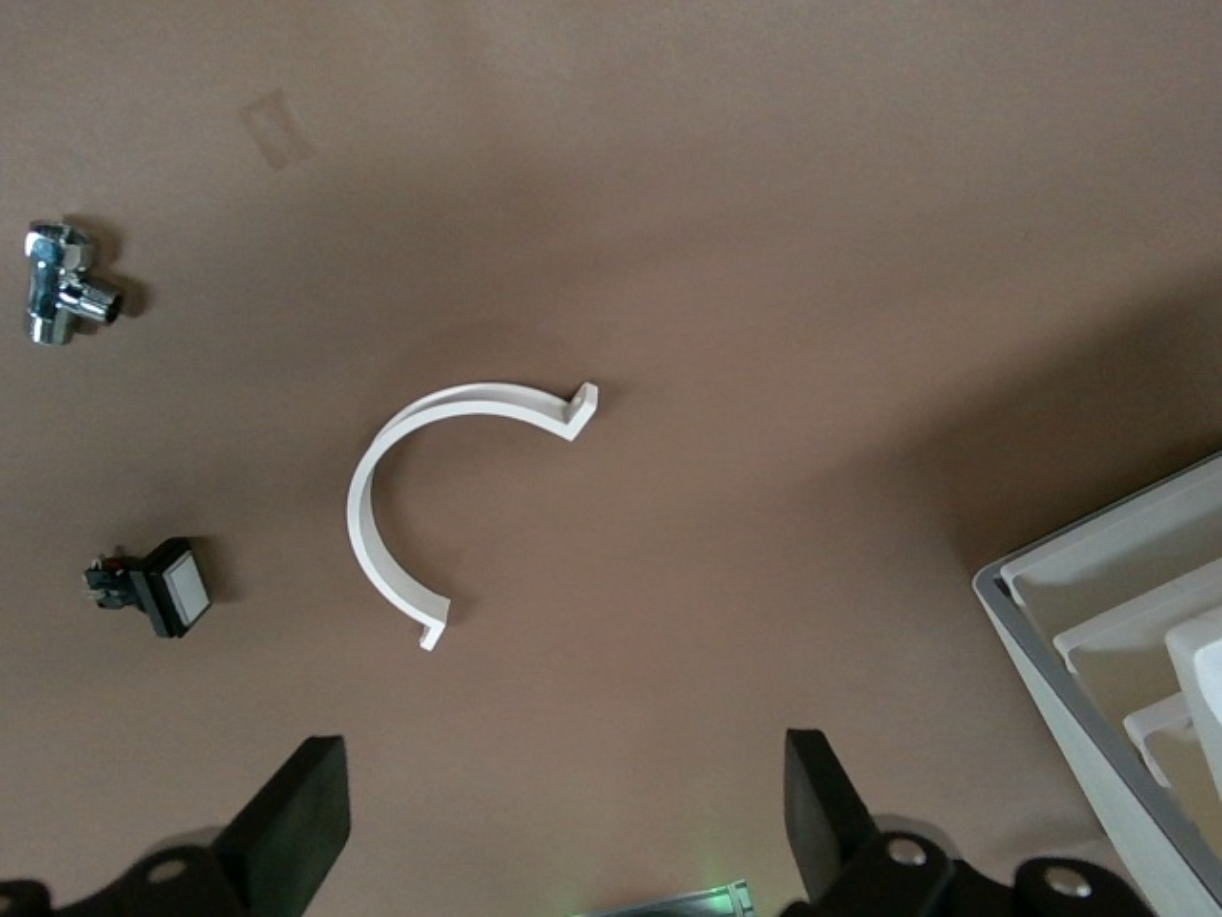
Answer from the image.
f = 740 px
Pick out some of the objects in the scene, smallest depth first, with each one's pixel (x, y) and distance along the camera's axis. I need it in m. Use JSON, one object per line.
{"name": "chrome metal pipe fitting", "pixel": [62, 291], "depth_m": 0.349}
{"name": "white curved plastic part", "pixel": [558, 417], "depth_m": 0.393}
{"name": "gray white plastic bin", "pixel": [1112, 621], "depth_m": 0.399}

